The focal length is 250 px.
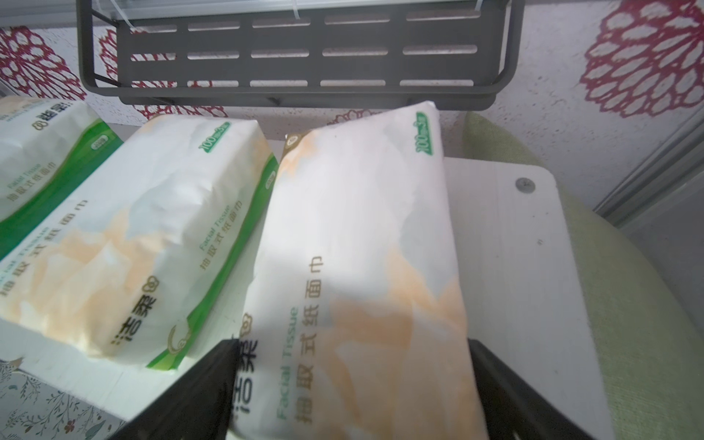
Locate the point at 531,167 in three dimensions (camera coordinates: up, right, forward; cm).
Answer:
(3.3, 13.4, 17.9)

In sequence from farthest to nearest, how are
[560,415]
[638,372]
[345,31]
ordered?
[345,31] → [638,372] → [560,415]

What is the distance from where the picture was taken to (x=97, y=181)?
0.449 ft

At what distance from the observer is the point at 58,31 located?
392 mm

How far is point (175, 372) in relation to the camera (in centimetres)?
13.4

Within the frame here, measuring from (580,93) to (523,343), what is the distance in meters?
0.375

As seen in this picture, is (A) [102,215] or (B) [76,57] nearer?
(A) [102,215]

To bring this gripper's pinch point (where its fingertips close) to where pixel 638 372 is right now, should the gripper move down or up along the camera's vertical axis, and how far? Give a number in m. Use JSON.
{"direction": "down", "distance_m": 0.054}

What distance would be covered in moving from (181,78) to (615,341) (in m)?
0.508

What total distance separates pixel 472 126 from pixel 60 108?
423 mm

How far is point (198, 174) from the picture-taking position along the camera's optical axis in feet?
0.444

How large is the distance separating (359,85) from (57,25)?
0.468 m

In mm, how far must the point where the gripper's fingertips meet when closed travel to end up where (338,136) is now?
88

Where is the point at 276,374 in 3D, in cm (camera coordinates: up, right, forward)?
(-4.8, -2.3, 8.0)

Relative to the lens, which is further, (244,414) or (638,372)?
(638,372)

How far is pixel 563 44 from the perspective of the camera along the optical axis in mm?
294

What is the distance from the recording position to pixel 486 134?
318 millimetres

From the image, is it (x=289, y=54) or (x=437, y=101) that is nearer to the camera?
(x=437, y=101)

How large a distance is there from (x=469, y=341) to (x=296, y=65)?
0.998 feet

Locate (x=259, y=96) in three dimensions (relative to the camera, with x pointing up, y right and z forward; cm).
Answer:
(12.8, -10.2, 28.3)

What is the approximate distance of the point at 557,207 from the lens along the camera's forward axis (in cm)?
16.0

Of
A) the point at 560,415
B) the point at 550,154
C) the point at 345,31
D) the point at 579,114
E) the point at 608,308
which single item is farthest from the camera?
the point at 550,154

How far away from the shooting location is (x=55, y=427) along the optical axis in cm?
43.8

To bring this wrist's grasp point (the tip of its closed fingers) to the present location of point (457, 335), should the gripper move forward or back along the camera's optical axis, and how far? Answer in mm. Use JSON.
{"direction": "back", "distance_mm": 21}

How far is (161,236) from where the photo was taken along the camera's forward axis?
0.117 metres

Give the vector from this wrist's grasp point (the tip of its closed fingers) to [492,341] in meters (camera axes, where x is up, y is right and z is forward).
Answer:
(-0.009, 0.073, 0.030)

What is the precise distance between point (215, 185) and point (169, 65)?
0.969 feet
